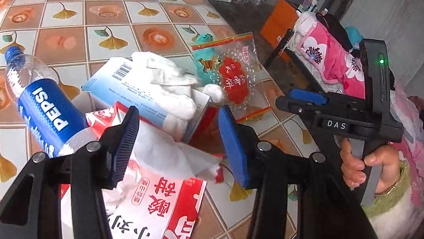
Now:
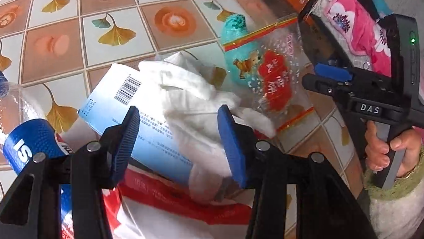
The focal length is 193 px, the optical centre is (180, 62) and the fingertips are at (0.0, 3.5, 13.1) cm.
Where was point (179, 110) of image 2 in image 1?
[157, 81]
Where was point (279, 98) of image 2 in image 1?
[236, 93]
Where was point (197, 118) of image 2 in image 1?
[170, 88]
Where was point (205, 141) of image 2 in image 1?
[175, 101]
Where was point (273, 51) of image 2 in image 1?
[231, 58]
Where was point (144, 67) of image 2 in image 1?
[135, 56]
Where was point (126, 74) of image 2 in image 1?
[121, 62]
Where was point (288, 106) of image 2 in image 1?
[246, 103]
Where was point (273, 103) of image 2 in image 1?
[231, 95]
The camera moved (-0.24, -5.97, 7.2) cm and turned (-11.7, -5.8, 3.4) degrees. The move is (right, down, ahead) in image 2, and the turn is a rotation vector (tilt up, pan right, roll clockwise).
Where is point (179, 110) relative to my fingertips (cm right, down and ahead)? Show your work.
In image 1: (157, 81)
Lens distortion: small
Without the rotation = (157, 81) rotated by (11.7, 5.8, -3.4) degrees = (177, 42)
Parallax in y = 42 - 110 = -68 px
Pixels from centre = 42 - 62 = -20 px
Depth = (focal length · move down - pixels from centre · move ahead) / parallax = (193 · (-5.97) - (-20) · 7.2) / (-68) = (-1152.21 - (-144)) / (-68) = -1008.21 / (-68) = 14.8 cm
Right of the camera = (x - centre x) · depth / focal length = (179 - 180) · 14.8 / 193 = -0.1 cm
Down from the camera = (y - centre y) · depth / focal length = (110 - 62) · 14.8 / 193 = 3.7 cm
From the fingertips = (right, down, depth) - fingertips = (-0.1, 3.7, 14.8) - (0.0, 3.5, 13.1) = (-0.1, 0.2, 1.7) cm
Is that point where the fingertips would close? no
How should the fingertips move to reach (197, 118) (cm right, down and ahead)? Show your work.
In image 1: (170, 88)
Lens distortion: small
Without the rotation = (170, 88) rotated by (11.7, 5.8, -3.4) degrees = (190, 48)
Parallax in y = 48 - 118 = -70 px
Pixels from centre = 48 - 62 = -14 px
Depth = (focal length · move down - pixels from centre · move ahead) / parallax = (193 · (-5.97) - (-14) · 7.2) / (-70) = (-1152.21 - (-100.8)) / (-70) = -1051.41 / (-70) = 15.0 cm
Right of the camera = (x - centre x) · depth / focal length = (197 - 180) · 15.0 / 193 = 1.3 cm
Down from the camera = (y - centre y) · depth / focal length = (118 - 62) · 15.0 / 193 = 4.4 cm
From the fingertips = (right, down, depth) - fingertips = (1.3, 4.4, 15.0) - (0.0, 3.5, 13.1) = (1.3, 0.9, 1.9) cm
Is that point where the fingertips would close? no
